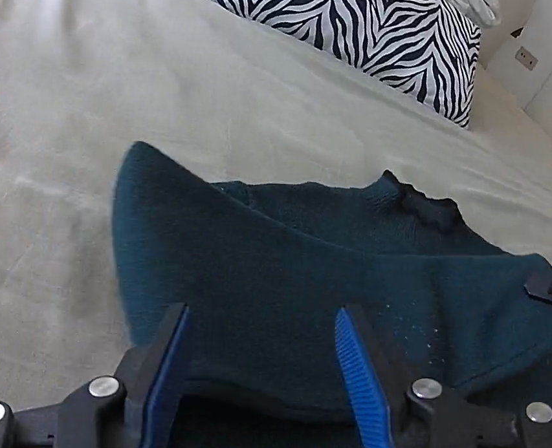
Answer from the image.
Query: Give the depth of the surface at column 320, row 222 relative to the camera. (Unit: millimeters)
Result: I'd say 304 mm.
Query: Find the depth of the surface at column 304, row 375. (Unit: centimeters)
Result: Around 20 cm.
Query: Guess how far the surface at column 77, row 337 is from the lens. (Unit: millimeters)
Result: 161 mm.
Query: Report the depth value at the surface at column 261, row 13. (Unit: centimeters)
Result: I'd say 63 cm.
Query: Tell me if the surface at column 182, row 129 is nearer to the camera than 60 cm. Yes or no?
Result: Yes
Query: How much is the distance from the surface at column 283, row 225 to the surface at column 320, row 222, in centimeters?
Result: About 5 cm apart.
